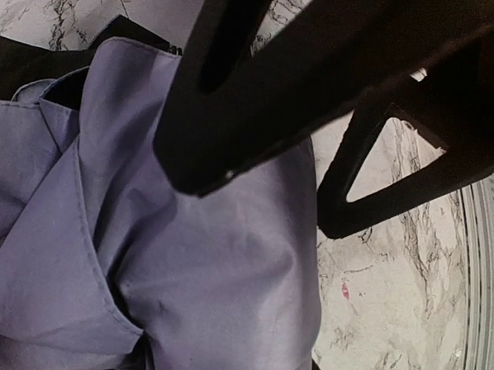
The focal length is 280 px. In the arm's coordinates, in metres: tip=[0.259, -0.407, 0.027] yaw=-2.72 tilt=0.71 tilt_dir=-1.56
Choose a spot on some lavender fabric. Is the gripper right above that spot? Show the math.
Lavender fabric: pixel (125, 275)
Spot straight below the gripper: (237, 347)
Gap right in the image ≈ -0.036 m
Gap up in the image ≈ 0.029 m
Image right, in the arm's axes = (cos(yaw), sin(yaw)) = (cos(-2.72), sin(-2.72)) = (-0.912, -0.409)
Image up, in the arm's axes = (-sin(yaw), cos(yaw)) = (0.409, -0.912)
Move = gap right × image right + gap up × image up = -0.036 × (-0.912, -0.409) + 0.029 × (0.409, -0.912) = (0.045, -0.012) m
Goal = tip + move = (0.259, -0.407) + (0.045, -0.012) = (0.304, -0.419) m
Distance to move = √(0.045² + (-0.012)²) = 0.047 m
Lined up (within 0.02 m)? 0.047 ≥ 0.02, so no
